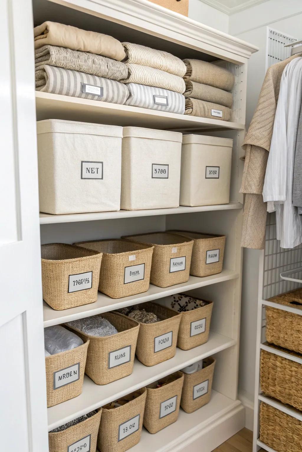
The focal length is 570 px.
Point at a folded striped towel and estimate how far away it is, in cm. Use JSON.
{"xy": [79, 85], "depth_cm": 196.6}
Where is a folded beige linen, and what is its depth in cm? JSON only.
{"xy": [78, 39], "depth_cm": 195.3}
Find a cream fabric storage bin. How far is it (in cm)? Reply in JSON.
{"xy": [78, 166], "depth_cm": 199.8}
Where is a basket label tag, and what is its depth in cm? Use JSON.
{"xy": [66, 376], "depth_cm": 208.9}
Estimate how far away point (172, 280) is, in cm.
245.6
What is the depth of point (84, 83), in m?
1.981
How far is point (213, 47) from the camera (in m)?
2.350
